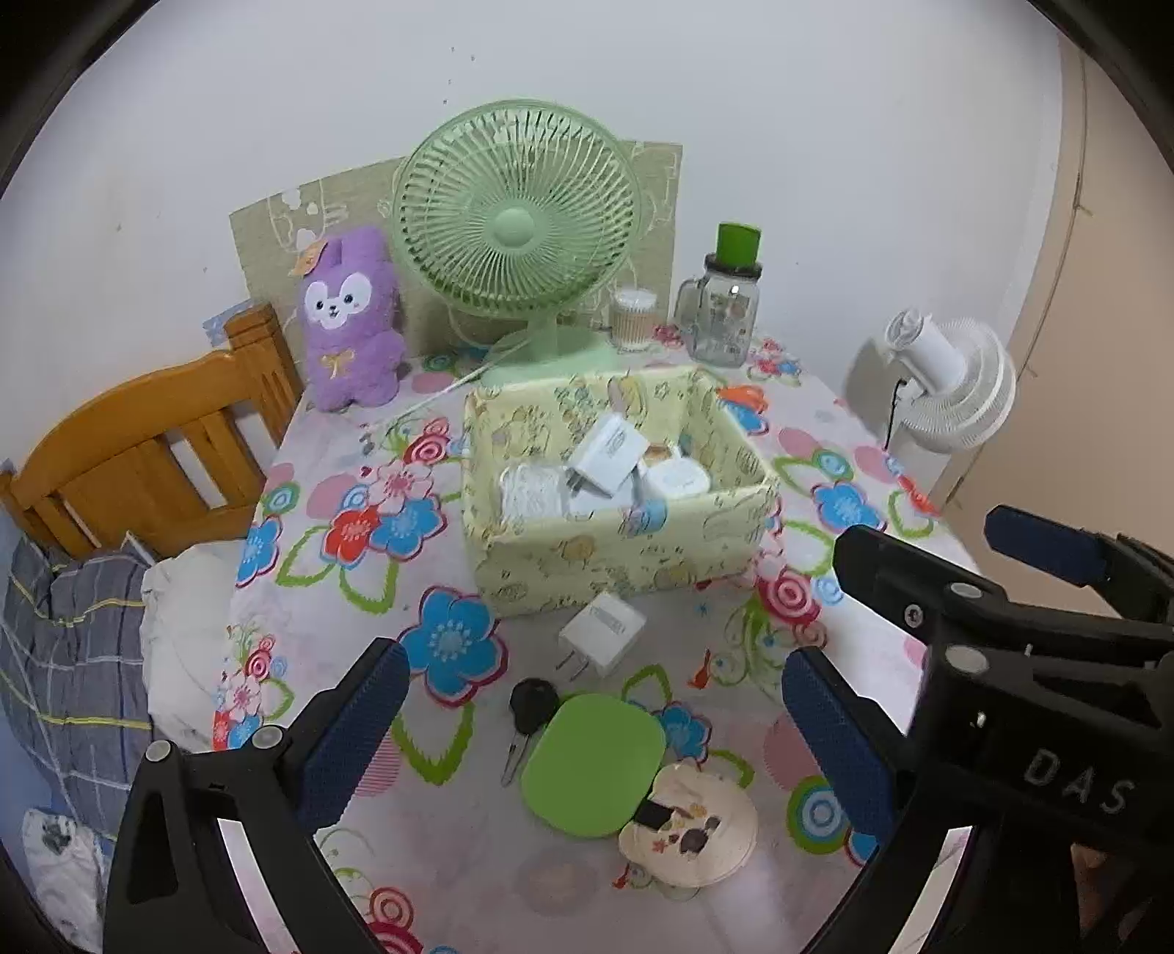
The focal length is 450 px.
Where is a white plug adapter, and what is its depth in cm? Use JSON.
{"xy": [602, 632], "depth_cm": 29.0}
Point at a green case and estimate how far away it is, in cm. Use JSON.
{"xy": [593, 764], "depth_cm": 24.7}
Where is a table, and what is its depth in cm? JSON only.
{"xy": [470, 867], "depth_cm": 20.3}
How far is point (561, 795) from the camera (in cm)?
23.3
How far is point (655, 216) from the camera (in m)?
0.53
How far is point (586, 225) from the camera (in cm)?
32.5
